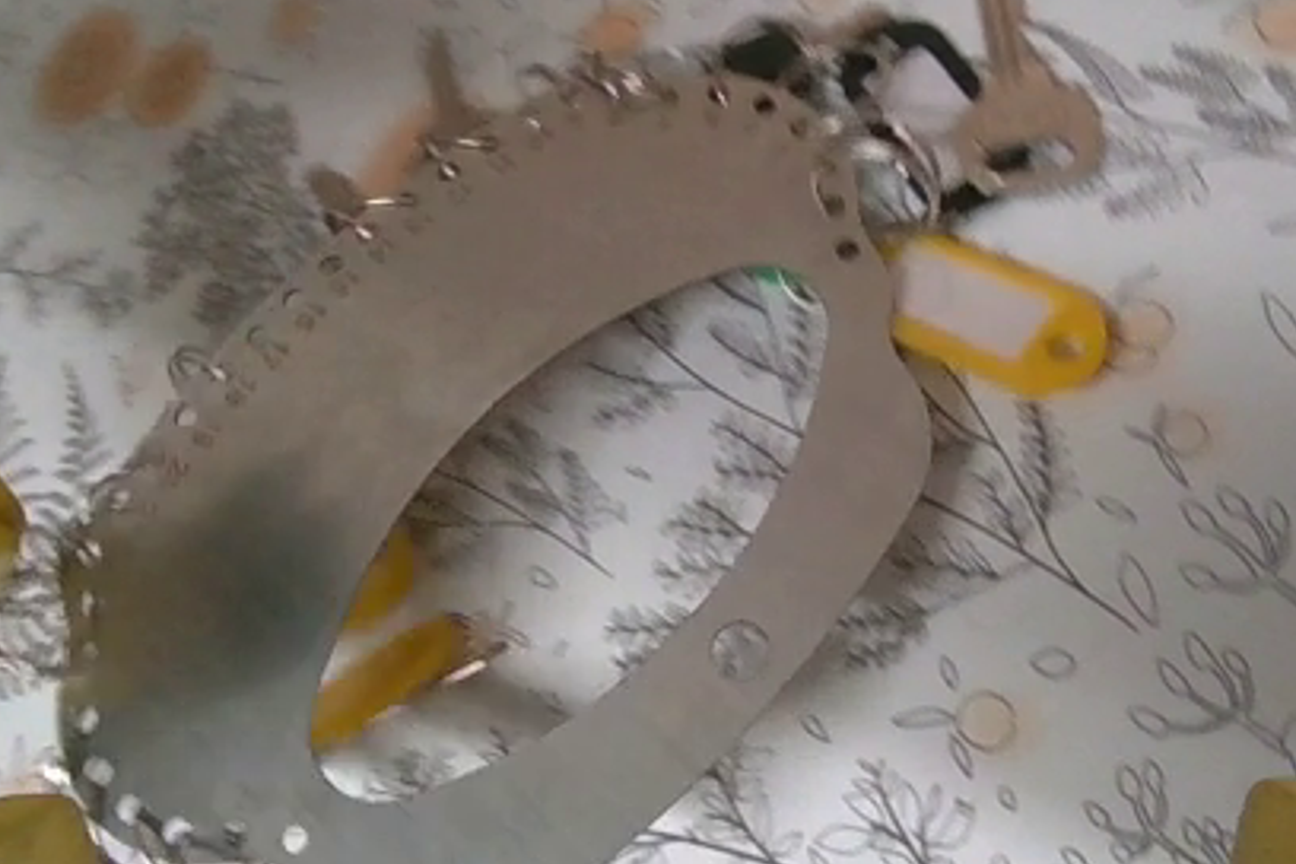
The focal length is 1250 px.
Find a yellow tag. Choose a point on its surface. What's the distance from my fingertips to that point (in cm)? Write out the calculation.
Where the fingertips would meet: at (666, 846), depth ≈ 9.3 cm
Yellow tag: at (983, 312), depth ≈ 20.7 cm
Forward = object depth − fingertip depth = 20.7 − 9.3 = 11.4 cm
Right of the fingertips ≈ 5.4 cm
Down from the fingertips ≈ -4.6 cm
Distance = √(forward² + right² + down²) = √(11.4² + 5.4² + (-4.6)²) = 13.4 cm
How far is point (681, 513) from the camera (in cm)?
22.9
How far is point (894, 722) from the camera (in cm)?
20.0
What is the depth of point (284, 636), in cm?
21.0
